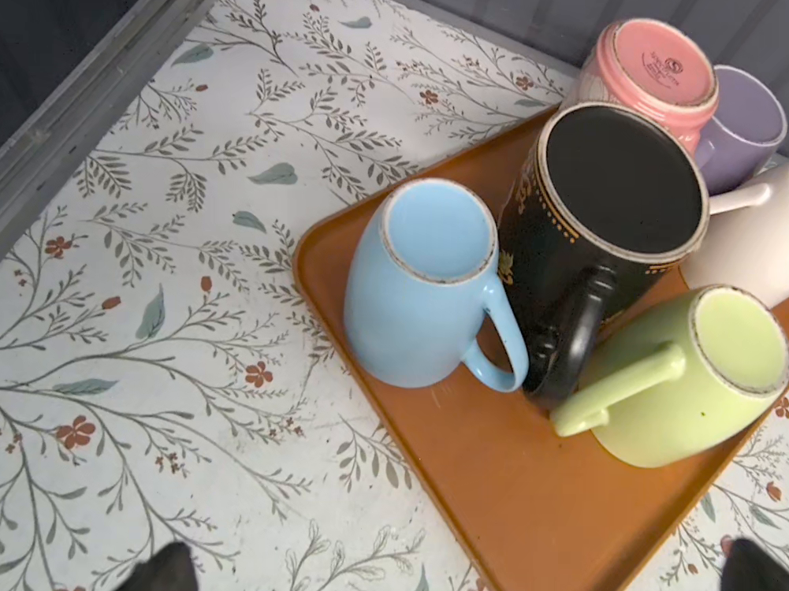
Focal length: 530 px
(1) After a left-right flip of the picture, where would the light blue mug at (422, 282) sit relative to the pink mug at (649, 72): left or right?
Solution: right
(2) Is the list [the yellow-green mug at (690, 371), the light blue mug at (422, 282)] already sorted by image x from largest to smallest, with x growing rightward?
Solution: yes
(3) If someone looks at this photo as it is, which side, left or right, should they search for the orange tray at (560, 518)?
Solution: right
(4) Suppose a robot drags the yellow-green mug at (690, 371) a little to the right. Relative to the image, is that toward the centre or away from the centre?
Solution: away from the centre
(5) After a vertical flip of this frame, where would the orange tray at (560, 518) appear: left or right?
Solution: right
